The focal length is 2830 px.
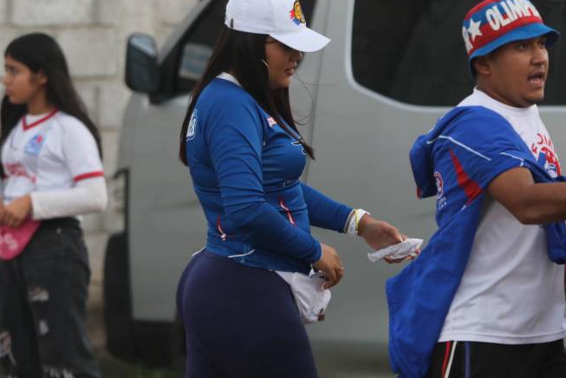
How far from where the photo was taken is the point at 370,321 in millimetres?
11749

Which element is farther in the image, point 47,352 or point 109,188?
point 109,188

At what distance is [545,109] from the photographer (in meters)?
10.7

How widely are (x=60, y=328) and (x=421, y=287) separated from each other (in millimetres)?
3759

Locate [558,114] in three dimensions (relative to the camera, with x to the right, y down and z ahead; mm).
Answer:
(1039, -283, 10685)

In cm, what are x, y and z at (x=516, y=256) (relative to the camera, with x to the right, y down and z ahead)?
(54, 16, 656)

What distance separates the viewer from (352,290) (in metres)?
11.8

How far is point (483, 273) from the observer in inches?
259

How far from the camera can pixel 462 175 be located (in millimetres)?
6494

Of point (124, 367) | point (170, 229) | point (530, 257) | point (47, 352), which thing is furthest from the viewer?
point (124, 367)

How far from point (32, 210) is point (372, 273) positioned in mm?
1963

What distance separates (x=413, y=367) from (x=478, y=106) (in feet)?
2.12

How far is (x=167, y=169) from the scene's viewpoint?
12819mm

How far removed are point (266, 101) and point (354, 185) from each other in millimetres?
4696

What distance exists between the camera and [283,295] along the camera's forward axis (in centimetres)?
688

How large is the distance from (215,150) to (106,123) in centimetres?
1022

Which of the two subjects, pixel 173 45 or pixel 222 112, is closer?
pixel 222 112

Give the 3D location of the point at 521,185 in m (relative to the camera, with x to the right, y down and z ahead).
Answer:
(0.52, -0.01, 6.24)

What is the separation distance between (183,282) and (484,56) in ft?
3.32

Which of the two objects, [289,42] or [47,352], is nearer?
[289,42]

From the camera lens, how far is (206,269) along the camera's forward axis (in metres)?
6.94

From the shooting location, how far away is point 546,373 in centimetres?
670

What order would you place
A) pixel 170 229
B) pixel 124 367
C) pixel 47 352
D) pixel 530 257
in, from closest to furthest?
pixel 530 257, pixel 47 352, pixel 170 229, pixel 124 367
